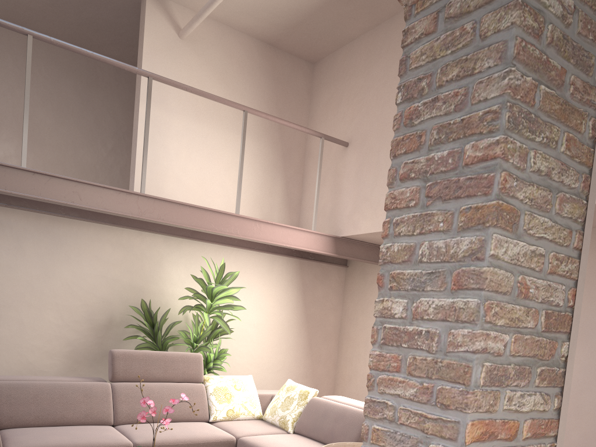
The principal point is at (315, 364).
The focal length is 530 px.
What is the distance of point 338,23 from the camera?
5197 mm

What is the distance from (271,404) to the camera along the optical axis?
4704 millimetres

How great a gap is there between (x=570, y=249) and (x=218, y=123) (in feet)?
16.0

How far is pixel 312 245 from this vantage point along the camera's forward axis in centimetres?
539

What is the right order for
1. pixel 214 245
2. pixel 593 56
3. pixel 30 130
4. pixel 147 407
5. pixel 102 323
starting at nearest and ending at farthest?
pixel 593 56 < pixel 147 407 < pixel 102 323 < pixel 214 245 < pixel 30 130

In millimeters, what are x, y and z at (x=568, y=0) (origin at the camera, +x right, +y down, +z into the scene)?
(643, -925, 1340)

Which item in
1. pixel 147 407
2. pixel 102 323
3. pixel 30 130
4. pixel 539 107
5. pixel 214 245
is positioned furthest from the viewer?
pixel 30 130

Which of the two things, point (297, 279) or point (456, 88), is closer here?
point (456, 88)

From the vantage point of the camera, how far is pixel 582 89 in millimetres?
1422

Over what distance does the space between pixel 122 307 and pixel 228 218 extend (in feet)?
4.39

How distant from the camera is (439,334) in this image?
55.0 inches

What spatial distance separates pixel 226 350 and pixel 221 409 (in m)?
0.76

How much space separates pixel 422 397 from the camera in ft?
4.71

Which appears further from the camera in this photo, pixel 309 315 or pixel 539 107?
pixel 309 315

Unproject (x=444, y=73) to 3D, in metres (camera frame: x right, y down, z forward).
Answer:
(0.34, -0.78, 1.41)

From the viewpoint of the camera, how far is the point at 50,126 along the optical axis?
6.12 metres

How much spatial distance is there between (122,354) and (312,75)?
4.03 m

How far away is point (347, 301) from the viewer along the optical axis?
21.4 feet

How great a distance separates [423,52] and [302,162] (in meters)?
4.91

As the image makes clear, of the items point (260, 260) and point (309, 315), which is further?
point (309, 315)

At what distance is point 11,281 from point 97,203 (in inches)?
43.2

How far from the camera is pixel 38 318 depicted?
183 inches

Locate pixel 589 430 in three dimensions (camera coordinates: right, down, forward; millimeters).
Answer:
(2103, 507, 4057)
